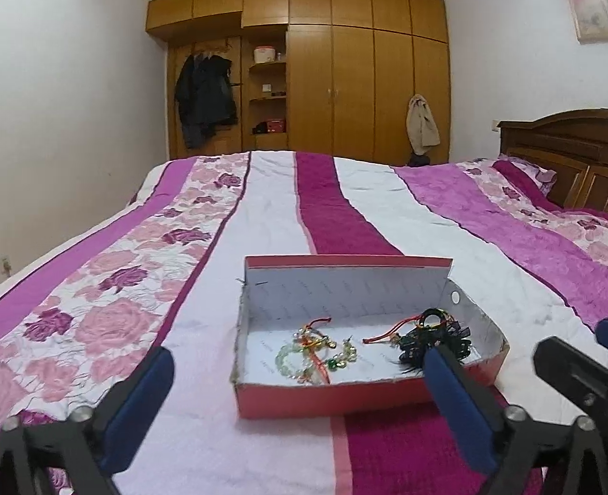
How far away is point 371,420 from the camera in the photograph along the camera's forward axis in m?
0.22

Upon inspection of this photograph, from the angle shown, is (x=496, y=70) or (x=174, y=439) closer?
(x=174, y=439)

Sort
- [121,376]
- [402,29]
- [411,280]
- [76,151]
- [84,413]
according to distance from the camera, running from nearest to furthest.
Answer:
[84,413] → [121,376] → [411,280] → [76,151] → [402,29]

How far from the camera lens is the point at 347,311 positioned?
0.38 meters

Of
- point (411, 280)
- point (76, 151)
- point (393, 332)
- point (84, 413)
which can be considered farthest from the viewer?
point (76, 151)

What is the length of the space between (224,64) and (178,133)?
3.093 feet

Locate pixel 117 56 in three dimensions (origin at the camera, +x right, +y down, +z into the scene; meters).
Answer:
(-1.557, -1.671, 1.770)

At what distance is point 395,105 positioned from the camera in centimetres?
247.4

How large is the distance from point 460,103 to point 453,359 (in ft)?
9.72

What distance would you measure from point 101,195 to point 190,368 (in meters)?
2.22

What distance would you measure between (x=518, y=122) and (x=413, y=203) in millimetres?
1311

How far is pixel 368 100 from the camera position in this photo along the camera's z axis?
246.0 centimetres

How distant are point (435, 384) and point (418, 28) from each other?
322.5cm

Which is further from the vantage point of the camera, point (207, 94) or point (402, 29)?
point (207, 94)

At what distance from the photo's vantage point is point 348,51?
7.495ft

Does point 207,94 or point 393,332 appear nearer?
point 393,332

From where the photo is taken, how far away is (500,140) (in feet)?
5.92

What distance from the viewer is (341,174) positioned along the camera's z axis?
49.31 inches

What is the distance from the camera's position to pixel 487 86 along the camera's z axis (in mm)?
1834

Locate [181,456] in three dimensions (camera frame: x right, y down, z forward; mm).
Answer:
(-97, 164, 177)

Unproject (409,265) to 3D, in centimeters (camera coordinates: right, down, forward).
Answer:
(13.4, 2.1, 36.1)

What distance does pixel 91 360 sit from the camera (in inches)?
10.33

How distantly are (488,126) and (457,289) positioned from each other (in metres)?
2.29
